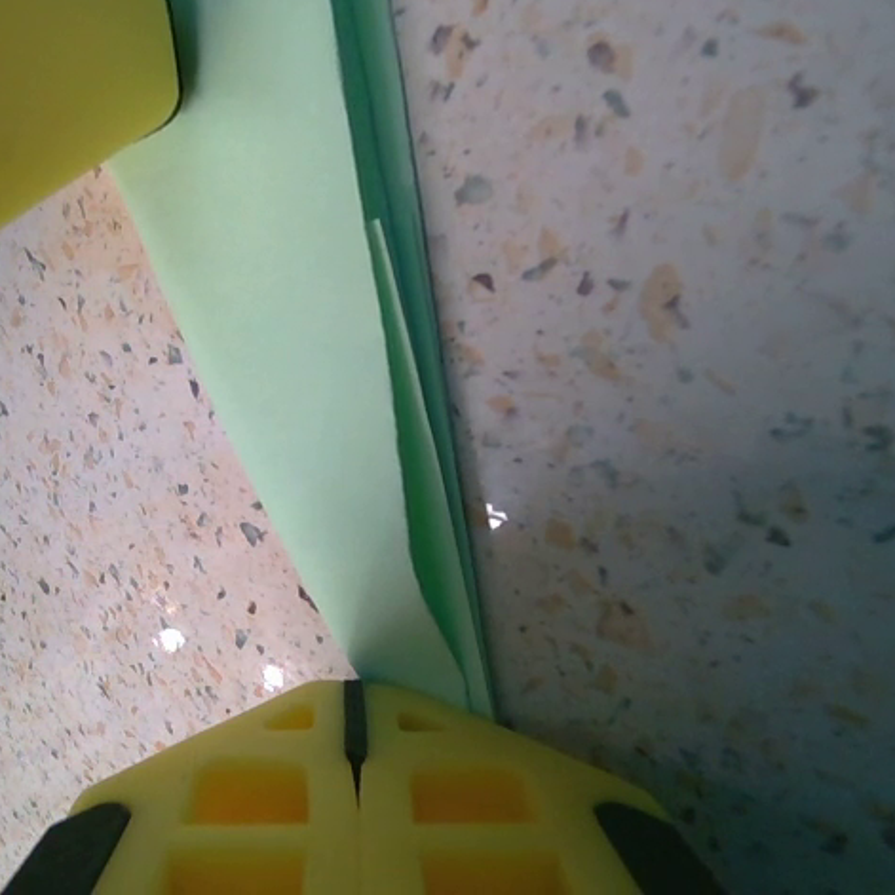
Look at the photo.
how far should the hand go to the side and up or down to be in front of the paper located at (x=244, y=196) -> Approximately 0.5 in left and 2.4 in up.
How far does the arm still need to advance before the fingertips are even with the paper located at (x=244, y=196)? -> 0.8 in more.
